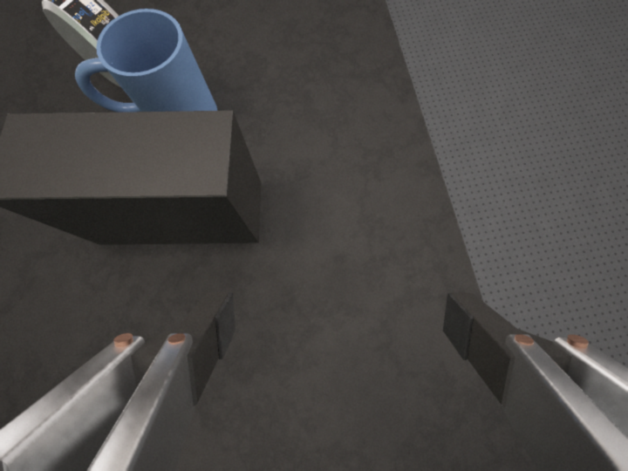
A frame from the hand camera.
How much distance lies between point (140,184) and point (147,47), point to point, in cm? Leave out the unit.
16.9
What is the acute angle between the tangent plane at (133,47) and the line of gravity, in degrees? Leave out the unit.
0
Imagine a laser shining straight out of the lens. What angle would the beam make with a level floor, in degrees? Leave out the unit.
74
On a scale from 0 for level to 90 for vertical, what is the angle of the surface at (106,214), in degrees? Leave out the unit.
90
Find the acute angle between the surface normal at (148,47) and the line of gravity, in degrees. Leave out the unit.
90
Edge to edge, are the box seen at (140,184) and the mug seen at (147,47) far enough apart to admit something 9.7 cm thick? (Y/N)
N
